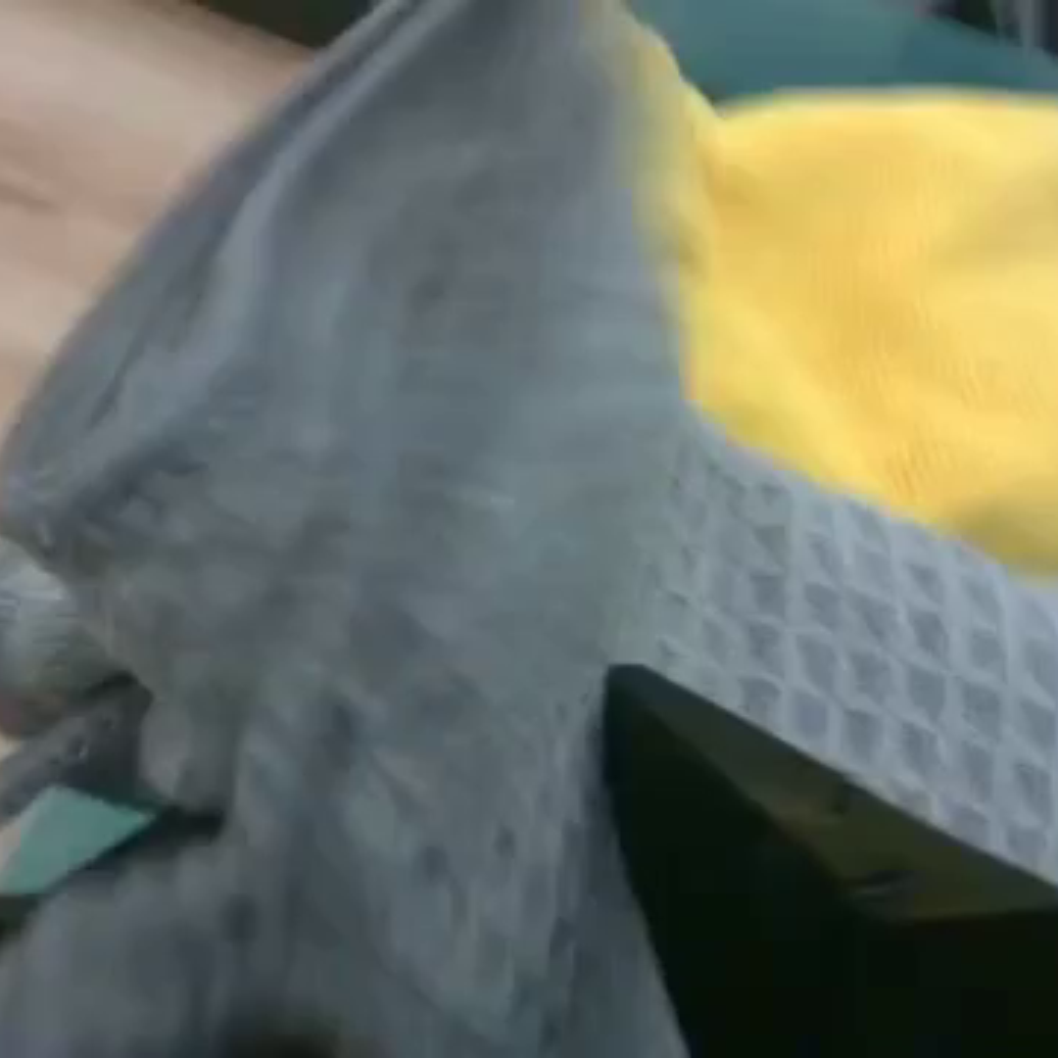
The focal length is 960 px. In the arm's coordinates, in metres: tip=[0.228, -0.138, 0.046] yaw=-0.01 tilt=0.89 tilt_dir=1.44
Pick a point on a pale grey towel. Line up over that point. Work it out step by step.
Pale grey towel: at (398, 442)
Where the gripper would land: (495, 695)
Error right in the image ≈ -0.013 m
Error up in the image ≈ 0.026 m
Image right, in the arm's axes = (cos(yaw), sin(yaw)) = (cos(-0.01), sin(-0.01)) = (1.000, -0.010)
Image up, in the arm's axes = (-sin(yaw), cos(yaw)) = (0.010, 1.000)
Move = error right * image right + error up * image up = -0.013 * (1.000, -0.010) + 0.026 * (0.010, 1.000) = (-0.013, 0.026) m
Target = tip + move = (0.228, -0.138) + (-0.013, 0.026) = (0.215, -0.112) m
Distance to move = sqrt((-0.013)^2 + 0.026^2) = 0.029 m
Lined up before the move (within 0.02 m)? 0.029 >= 0.02, so no
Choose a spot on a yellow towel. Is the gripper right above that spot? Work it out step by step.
Yellow towel: at (956, 324)
Where the gripper would land: (495, 695)
Error right in the image ≈ 0.089 m
Error up in the image ≈ 0.078 m
Image right, in the arm's axes = (cos(yaw), sin(yaw)) = (cos(-0.01), sin(-0.01)) = (1.000, -0.010)
Image up, in the arm's axes = (-sin(yaw), cos(yaw)) = (0.010, 1.000)
Move = error right * image right + error up * image up = 0.089 * (1.000, -0.010) + 0.078 * (0.010, 1.000) = (0.090, 0.077) m
Target = tip + move = (0.228, -0.138) + (0.090, 0.077) = (0.318, -0.061) m
Distance to move = sqrt(0.090^2 + 0.077^2) = 0.118 m
Lined up (within 0.02 m)? 0.118 >= 0.02, so no
